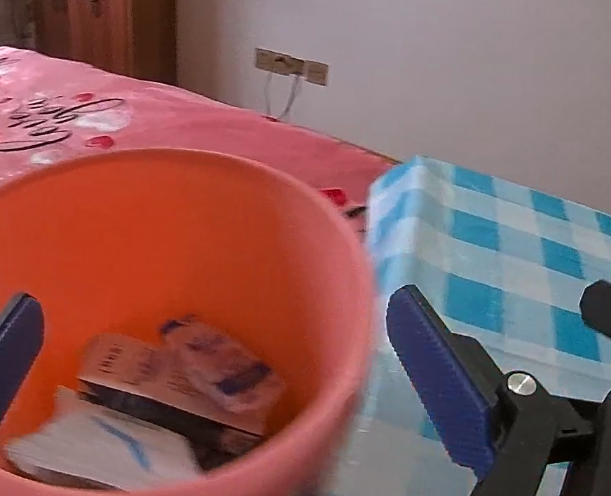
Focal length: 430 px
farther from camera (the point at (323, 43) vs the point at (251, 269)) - the point at (323, 43)
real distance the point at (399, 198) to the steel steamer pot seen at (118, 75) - no steel steamer pot in this image
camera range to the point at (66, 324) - 24 cm
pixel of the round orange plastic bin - (123, 332)
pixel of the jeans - not in view
